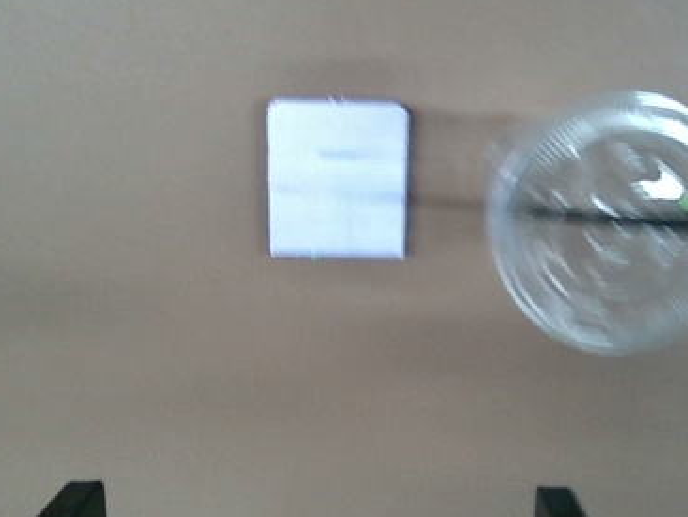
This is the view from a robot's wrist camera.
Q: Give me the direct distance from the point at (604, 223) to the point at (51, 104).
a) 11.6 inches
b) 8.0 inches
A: a
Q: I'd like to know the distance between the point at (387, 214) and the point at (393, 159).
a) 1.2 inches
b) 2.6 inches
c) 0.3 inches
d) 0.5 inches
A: a
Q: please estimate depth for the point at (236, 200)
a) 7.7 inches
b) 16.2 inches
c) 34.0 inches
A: b
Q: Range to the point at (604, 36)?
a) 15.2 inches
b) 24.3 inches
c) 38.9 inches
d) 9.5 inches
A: a
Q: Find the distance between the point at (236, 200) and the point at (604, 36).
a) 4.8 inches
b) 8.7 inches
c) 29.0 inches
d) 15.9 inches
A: b
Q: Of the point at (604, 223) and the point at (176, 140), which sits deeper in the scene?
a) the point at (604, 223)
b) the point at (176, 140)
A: b
